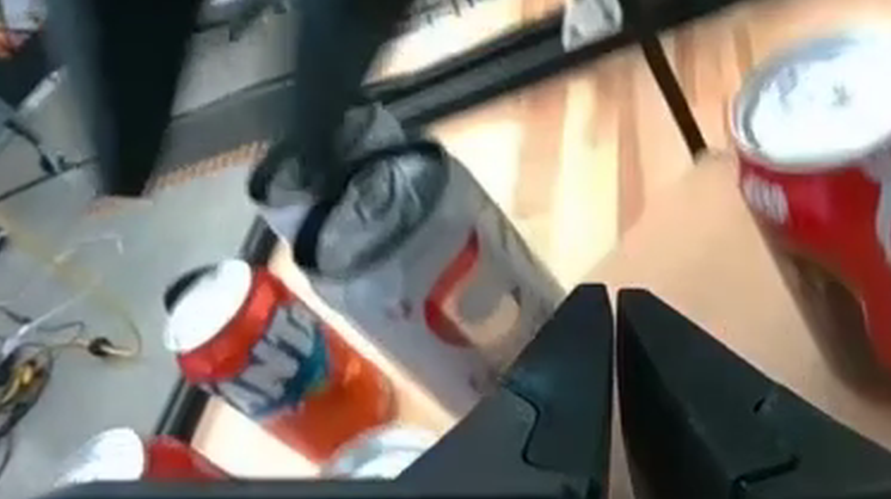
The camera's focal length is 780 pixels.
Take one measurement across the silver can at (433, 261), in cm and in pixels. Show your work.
Physical span ≈ 5.5 cm
Opposite edges: (368, 335), (490, 198)
Span in the image = √((490 − 368)² + (335 − 198)²) = 183 px
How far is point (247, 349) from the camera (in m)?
0.378
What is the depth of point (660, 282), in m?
0.361
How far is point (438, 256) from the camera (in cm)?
21.2
